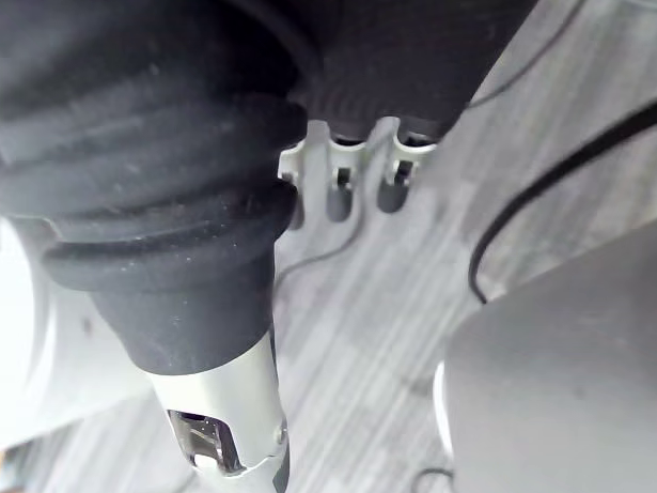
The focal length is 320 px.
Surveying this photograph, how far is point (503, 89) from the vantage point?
2.053ft

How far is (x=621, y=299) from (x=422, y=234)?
0.48 meters

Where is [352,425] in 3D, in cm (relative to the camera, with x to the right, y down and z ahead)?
(4.6, 33.8, 60.7)

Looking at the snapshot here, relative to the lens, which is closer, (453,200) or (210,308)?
(210,308)

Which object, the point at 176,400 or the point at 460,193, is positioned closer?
the point at 176,400

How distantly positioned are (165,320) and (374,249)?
60.9 centimetres

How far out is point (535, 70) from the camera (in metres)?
0.61

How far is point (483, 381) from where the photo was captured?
185mm

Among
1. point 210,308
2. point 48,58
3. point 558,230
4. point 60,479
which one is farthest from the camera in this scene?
point 60,479

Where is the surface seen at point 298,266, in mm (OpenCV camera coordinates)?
(-63, 45, 706)

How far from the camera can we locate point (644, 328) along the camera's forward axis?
0.14 m

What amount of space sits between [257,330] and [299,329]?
62.8 cm

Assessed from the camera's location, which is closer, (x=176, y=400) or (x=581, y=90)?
(x=176, y=400)

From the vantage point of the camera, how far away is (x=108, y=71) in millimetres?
40

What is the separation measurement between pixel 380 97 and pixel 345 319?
1.914ft

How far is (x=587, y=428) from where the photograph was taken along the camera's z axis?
5.40 inches

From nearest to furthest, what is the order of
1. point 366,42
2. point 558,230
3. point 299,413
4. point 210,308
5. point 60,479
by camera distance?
point 210,308 < point 366,42 < point 558,230 < point 299,413 < point 60,479

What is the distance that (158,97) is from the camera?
43 mm

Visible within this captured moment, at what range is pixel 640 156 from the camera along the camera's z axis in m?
0.53

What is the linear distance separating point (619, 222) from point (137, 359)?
2.226 ft

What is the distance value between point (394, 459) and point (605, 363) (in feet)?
1.77

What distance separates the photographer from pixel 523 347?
176 millimetres

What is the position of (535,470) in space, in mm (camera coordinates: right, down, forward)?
(94, 101, 147)
